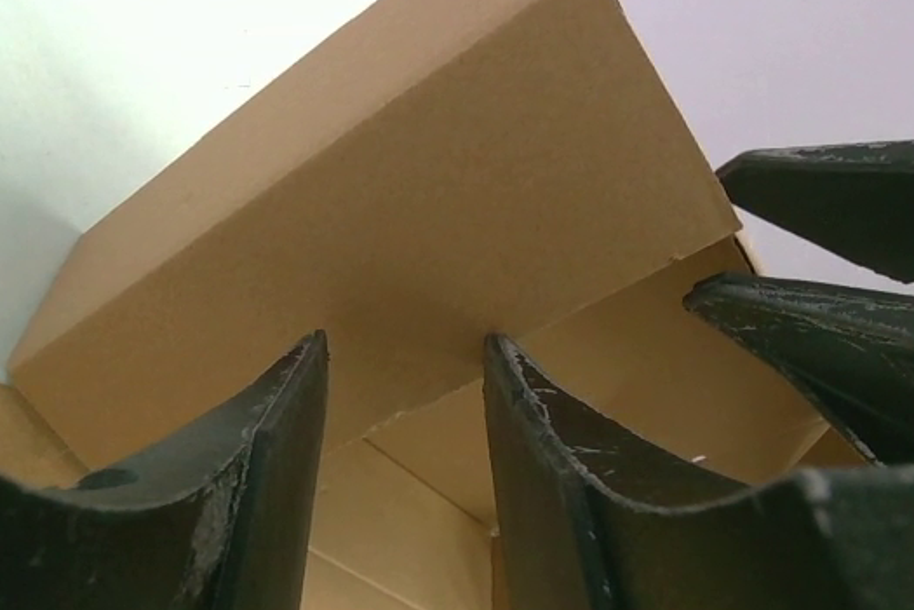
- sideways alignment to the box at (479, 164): right: 0.6 inches
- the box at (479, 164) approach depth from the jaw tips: 1.0 inches
